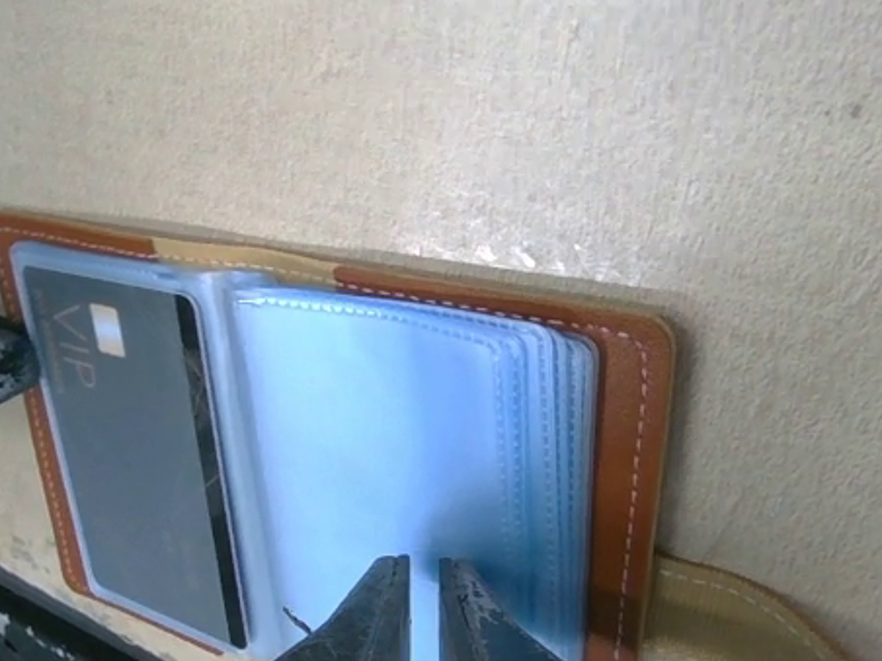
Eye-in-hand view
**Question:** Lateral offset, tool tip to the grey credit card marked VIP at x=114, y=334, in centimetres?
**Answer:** About 6.3 cm to the left, I think.

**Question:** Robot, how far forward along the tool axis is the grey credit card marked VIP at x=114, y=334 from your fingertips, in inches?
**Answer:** It's 2.0 in.

